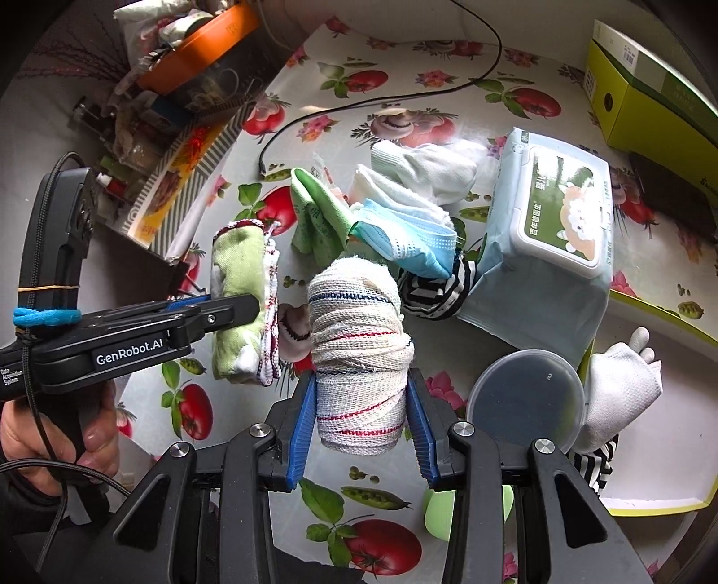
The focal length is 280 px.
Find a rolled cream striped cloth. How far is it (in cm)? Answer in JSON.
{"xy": [359, 355], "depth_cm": 10.2}
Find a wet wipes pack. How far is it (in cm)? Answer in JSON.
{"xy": [552, 252], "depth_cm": 12.5}
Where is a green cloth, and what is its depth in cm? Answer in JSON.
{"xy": [319, 220], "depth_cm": 21.1}
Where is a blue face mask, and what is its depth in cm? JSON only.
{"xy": [404, 243], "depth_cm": 14.5}
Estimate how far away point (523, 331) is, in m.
0.154
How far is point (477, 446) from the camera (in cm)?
6.8
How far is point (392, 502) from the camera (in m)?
0.178
